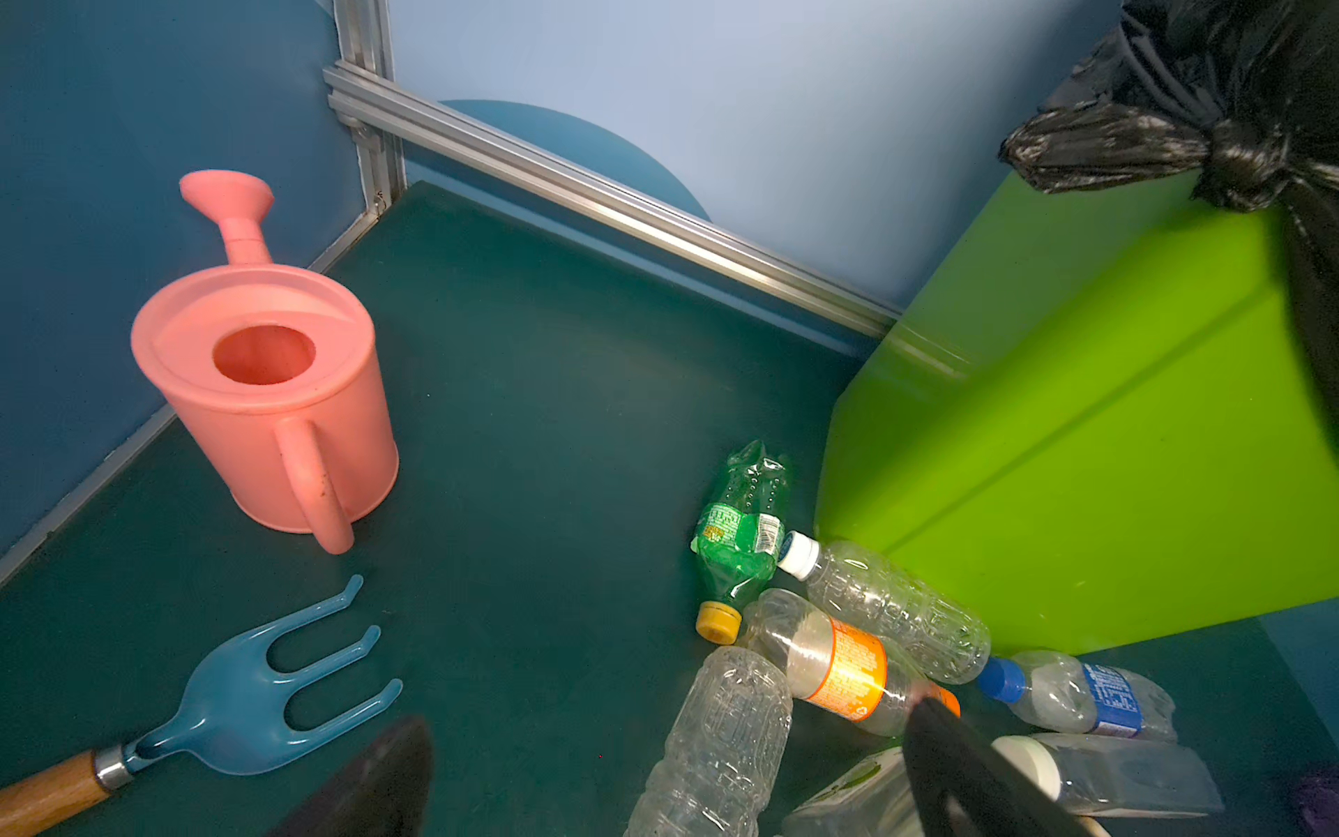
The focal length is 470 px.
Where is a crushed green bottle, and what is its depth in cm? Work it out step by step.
Position in the image: (736, 542)
Opposite edges: (702, 635), (770, 458)
Apparent span = sqrt((770 - 702)^2 + (635 - 458)^2) = 190 px
True span ≈ 14.0 cm
Distance = focal length * true span / apparent span = 470 * 14.0 / 190 = 34.6 cm
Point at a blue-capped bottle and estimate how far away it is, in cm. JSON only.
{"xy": [1067, 695], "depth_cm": 36.2}
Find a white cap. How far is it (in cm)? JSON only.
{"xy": [1025, 751], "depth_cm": 32.1}
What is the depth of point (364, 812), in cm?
7.2
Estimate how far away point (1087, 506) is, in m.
0.284
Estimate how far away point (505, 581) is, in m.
0.319
